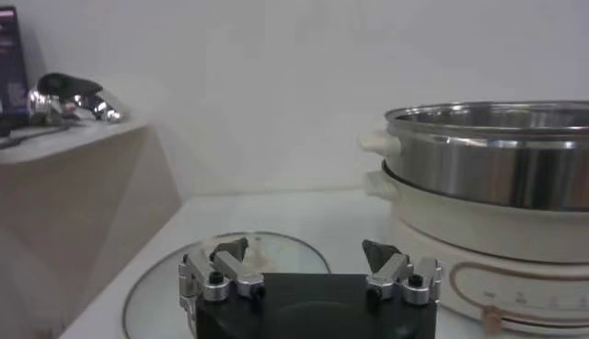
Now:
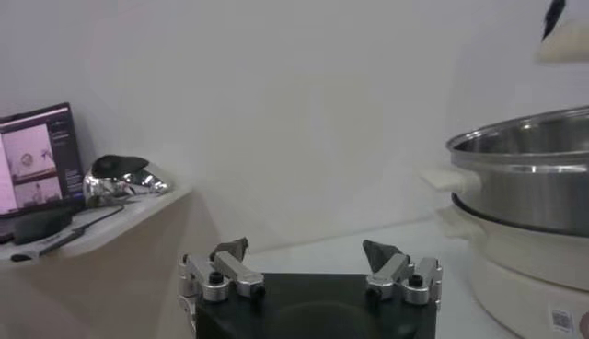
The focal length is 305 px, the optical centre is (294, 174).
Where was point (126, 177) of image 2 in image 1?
[77, 99]
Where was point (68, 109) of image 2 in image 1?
[14, 14]
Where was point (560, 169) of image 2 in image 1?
[467, 142]
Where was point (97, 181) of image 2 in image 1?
[43, 100]
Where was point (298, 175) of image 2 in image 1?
[256, 126]
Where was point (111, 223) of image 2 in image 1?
[53, 140]
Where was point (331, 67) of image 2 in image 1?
[304, 22]
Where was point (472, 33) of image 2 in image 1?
[444, 14]
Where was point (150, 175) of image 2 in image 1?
[103, 102]
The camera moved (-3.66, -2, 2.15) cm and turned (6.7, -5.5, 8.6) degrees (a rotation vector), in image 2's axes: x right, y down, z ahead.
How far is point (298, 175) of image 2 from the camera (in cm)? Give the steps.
Match in image 1: (256, 126)
Lens distortion: small
With the camera's turn undone = (256, 126) rotated by (-6.7, 5.5, -8.6) degrees = (282, 166)
Parallax in x = 282 − 298 = -16 px
Pixels from centre = 282 − 294 = -12 px
Depth = (focal length × move right − pixels from centre × move ahead) / parallax = (305 × (-3.66) − (-12) × 2.15) / (-16) = (-1116.3 − (-25.8)) / (-16) = -1090.5 / (-16) = 68.2 cm
